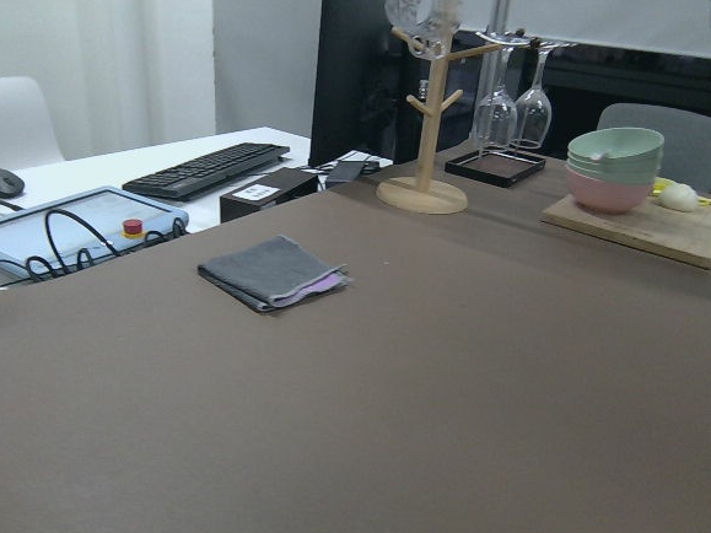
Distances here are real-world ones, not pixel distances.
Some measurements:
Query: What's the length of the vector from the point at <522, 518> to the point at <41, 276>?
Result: Straight line: 24.7in.
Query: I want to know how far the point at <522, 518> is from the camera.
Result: Maybe 14.4in.
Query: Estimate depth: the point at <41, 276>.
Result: It's 28.1in away.
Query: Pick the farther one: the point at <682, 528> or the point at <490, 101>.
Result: The point at <490, 101> is further.
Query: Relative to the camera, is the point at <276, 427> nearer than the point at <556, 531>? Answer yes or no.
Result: No
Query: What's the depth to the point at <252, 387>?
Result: Maybe 18.1in.
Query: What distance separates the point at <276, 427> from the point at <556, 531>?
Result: approx 7.9in
